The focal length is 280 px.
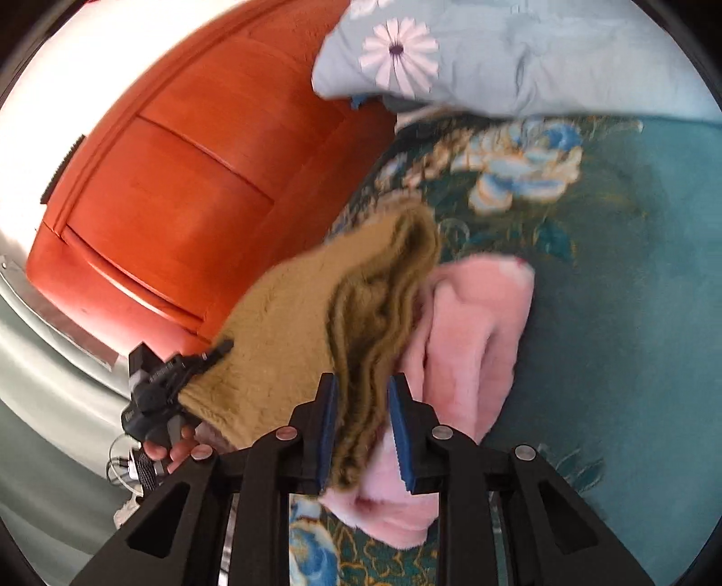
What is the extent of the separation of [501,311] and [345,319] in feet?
0.31

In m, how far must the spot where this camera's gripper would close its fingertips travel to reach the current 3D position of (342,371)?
0.02

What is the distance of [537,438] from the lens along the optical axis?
0.429 ft

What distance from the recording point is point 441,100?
1.042 ft

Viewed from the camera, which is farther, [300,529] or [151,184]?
[151,184]

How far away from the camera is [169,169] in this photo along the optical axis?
13.89 inches

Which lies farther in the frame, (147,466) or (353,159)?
(353,159)

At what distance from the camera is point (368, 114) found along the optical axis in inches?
20.10

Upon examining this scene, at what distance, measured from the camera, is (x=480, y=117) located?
1.118ft

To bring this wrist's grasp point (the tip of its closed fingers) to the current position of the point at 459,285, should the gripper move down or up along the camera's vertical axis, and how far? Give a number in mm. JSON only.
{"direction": "up", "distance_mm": 53}

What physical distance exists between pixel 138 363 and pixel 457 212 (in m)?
0.41

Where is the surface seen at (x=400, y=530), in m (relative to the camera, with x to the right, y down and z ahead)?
(0.027, 0.140, 0.135)

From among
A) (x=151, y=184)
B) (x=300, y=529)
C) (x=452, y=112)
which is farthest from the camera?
(x=452, y=112)

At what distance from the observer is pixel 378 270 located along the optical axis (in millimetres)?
161

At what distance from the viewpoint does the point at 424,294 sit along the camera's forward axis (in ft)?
0.55

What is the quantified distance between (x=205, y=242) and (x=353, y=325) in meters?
0.40

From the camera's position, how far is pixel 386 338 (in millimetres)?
149

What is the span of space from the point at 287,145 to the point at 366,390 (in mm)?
490

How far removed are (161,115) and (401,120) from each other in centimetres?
49.4

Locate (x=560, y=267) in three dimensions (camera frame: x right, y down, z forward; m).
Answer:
(0.155, -0.033, 0.171)

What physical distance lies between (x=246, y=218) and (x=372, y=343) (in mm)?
411

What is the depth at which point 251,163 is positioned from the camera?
16.71 inches

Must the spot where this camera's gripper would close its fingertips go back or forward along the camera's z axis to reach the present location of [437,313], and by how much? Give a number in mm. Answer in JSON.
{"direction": "forward", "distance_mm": 25}

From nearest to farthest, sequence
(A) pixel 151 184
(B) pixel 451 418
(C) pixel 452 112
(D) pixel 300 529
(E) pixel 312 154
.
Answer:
(B) pixel 451 418 → (D) pixel 300 529 → (A) pixel 151 184 → (C) pixel 452 112 → (E) pixel 312 154

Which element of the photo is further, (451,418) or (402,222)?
(402,222)

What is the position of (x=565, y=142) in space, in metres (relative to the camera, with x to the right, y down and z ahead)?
(0.234, -0.191, 0.205)

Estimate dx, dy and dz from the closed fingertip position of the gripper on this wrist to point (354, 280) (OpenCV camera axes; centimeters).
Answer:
(-0.3, -5.3, 2.7)
